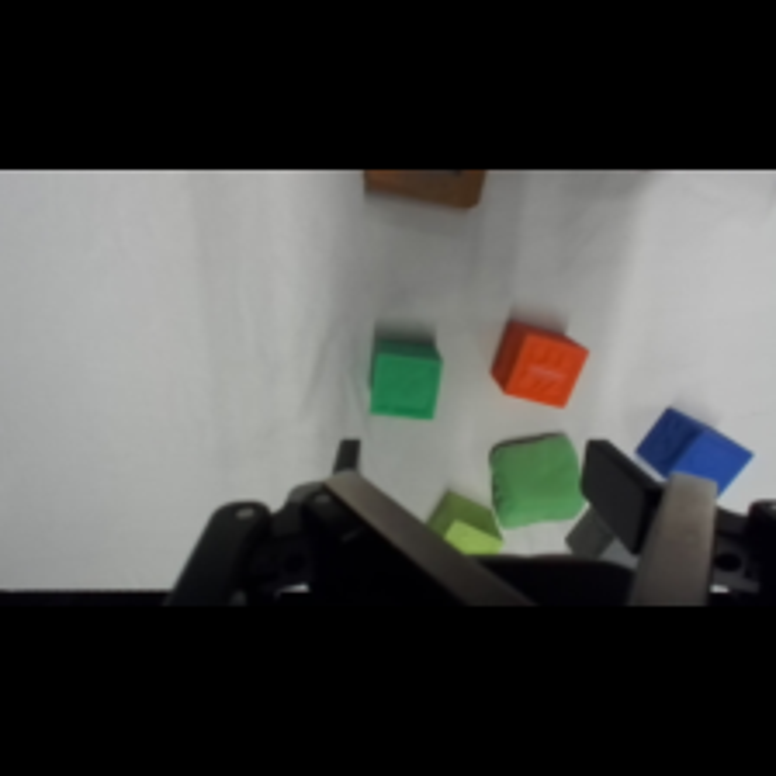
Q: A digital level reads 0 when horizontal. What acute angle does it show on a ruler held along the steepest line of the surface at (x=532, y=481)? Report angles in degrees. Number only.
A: 43
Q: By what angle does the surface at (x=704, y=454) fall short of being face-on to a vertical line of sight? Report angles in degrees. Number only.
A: 5
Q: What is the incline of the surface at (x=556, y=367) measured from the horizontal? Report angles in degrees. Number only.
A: 1
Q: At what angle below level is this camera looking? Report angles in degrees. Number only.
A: 71
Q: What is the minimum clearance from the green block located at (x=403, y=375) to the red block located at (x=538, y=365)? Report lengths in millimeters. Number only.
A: 52
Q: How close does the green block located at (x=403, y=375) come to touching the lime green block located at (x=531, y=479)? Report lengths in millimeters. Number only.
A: 91
